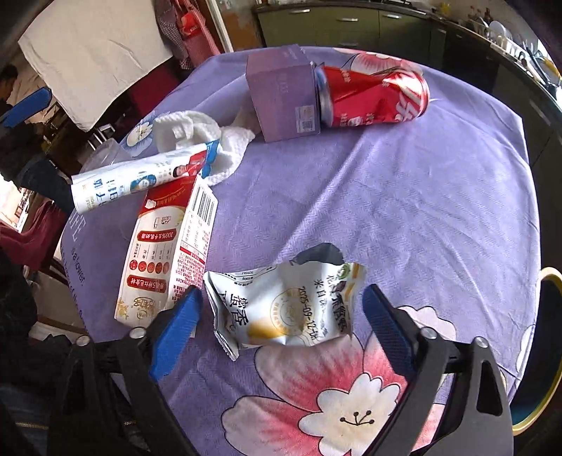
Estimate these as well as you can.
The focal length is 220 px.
1. distance camera pixel column 238, row 58
1: 731 millimeters 2: 1605 millimeters 3: 152 millimeters 4: 333 millimeters
4
2. Of pixel column 454, row 145 and the crumpled silver snack wrapper near column 281, row 309, which sits deeper in the scene?
1: pixel column 454, row 145 2: the crumpled silver snack wrapper near column 281, row 309
1
3. camera to pixel column 130, row 324 distance pls
1: 220 millimeters 2: 105 millimeters
2
4. depth check: pixel column 351, row 185 beyond pixel column 112, row 179?
1: No 2: Yes
2
5. Depth reading at pixel column 295, row 96?
1: 152 millimeters 2: 282 millimeters
1
6. What distance is pixel column 330, row 372 from the camera at?
1: 104 millimeters 2: 225 millimeters
1
